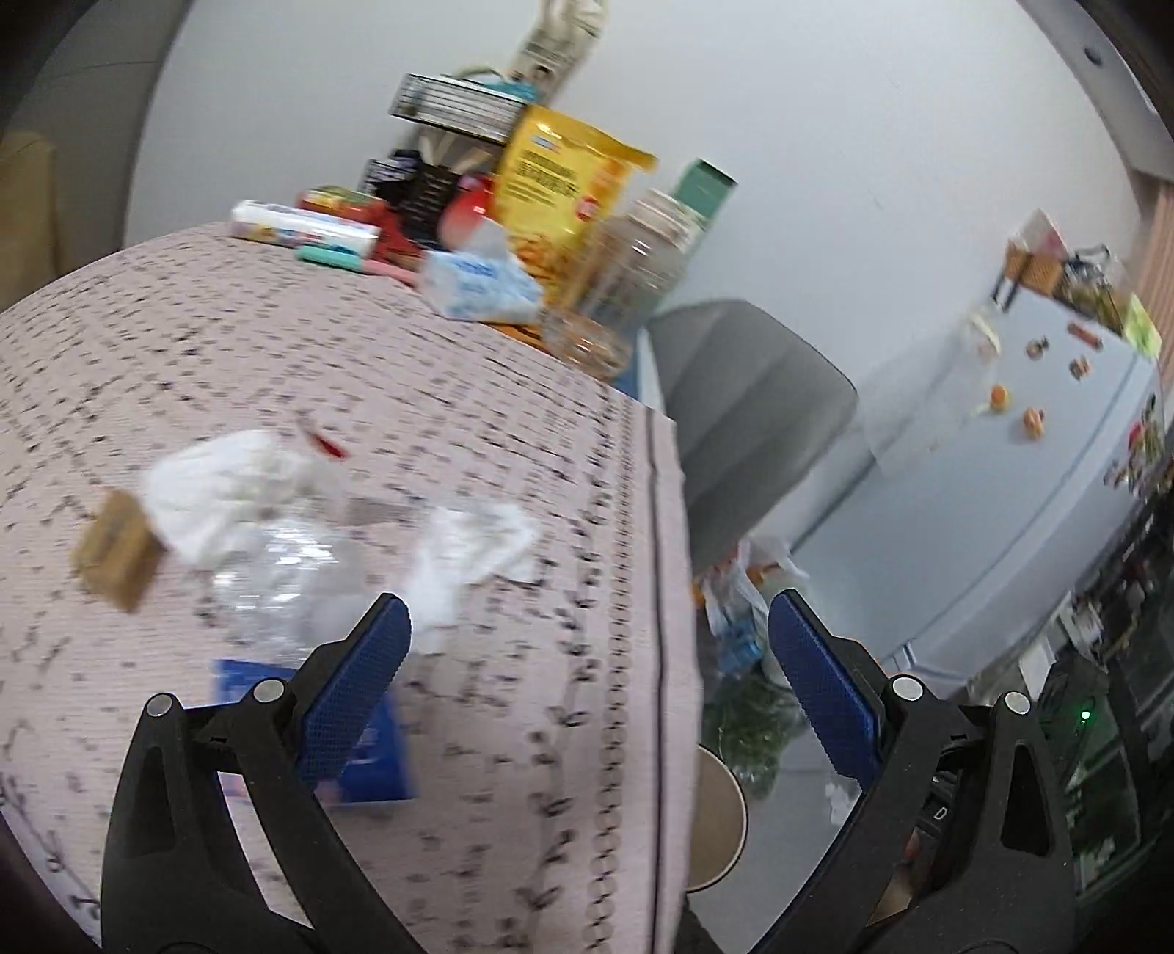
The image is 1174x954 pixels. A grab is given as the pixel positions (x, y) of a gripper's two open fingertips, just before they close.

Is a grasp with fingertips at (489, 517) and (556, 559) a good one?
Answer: Yes

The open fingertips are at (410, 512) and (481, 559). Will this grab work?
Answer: No

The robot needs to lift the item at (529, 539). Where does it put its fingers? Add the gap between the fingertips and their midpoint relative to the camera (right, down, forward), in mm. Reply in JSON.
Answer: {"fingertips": [[498, 529], [546, 547]], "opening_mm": 32, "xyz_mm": [-39, 42, 276]}

